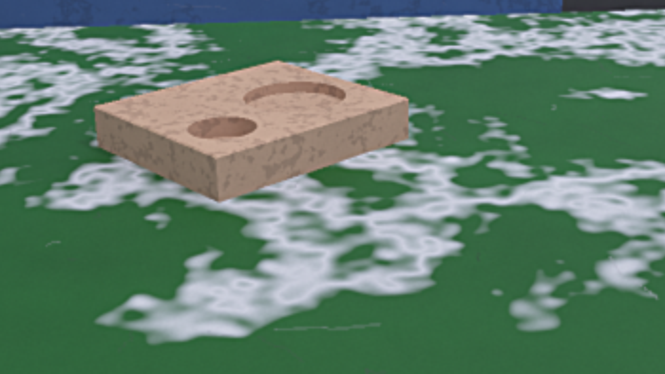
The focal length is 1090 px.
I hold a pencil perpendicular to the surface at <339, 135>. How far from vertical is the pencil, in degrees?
90 deg.
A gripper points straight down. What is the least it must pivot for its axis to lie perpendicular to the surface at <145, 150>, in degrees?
90 deg.
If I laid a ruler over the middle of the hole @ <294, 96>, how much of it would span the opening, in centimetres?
3.1 centimeters.
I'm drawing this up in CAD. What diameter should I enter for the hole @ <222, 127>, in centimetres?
2.0 centimeters.
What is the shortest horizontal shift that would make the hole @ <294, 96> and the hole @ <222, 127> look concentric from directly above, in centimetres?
3.4 centimeters.
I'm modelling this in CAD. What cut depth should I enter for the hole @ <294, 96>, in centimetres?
0.4 centimeters.
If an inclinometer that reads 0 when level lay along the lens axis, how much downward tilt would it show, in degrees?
22 deg.
